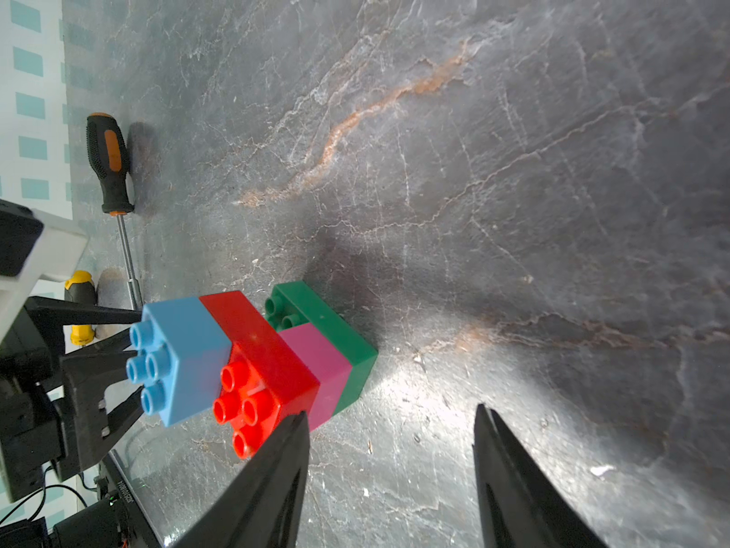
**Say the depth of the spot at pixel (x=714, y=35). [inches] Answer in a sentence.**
Looking through the camera, the spot at pixel (x=714, y=35) is about 2.8 inches away.

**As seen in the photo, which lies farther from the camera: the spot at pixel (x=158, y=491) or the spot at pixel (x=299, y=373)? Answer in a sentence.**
Of the two, the spot at pixel (x=158, y=491) and the spot at pixel (x=299, y=373), the farther is the spot at pixel (x=158, y=491).

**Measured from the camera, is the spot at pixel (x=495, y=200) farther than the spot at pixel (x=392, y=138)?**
Nope.

